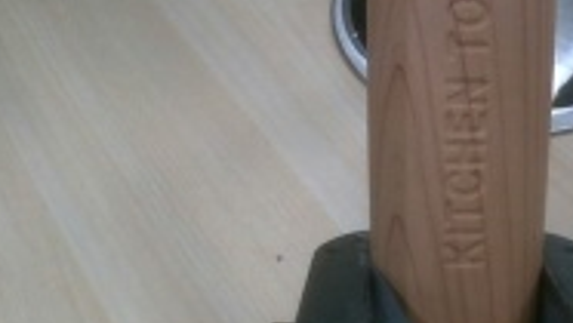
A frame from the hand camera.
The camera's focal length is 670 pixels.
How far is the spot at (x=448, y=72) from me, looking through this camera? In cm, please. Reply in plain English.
The spot at (x=448, y=72) is at a depth of 8.2 centimetres.
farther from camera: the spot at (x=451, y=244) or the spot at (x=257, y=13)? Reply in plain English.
Comparing how far the spot at (x=451, y=244) and the spot at (x=257, y=13) are from the camera, the farther is the spot at (x=257, y=13).
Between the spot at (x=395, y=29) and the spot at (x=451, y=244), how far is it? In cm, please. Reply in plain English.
The spot at (x=395, y=29) lies at a distance from the spot at (x=451, y=244) of about 2.8 centimetres.
